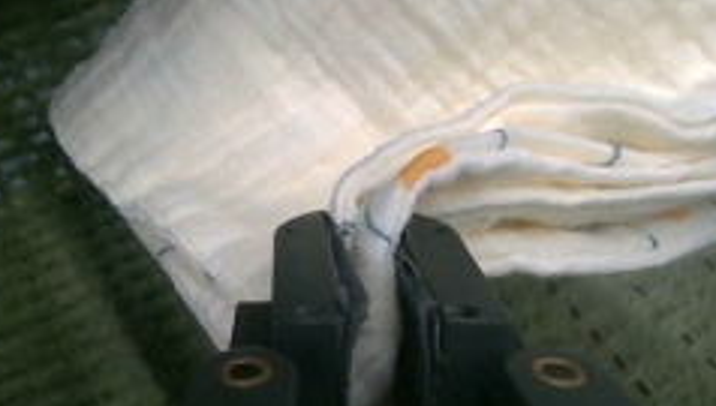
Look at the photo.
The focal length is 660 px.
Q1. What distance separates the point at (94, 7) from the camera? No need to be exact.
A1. 9 inches

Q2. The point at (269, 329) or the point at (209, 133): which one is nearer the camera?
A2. the point at (269, 329)

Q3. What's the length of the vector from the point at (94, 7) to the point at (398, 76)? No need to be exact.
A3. 5 inches

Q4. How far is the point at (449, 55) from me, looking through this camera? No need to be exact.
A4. 6 inches

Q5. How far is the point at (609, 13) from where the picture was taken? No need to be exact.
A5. 5 inches

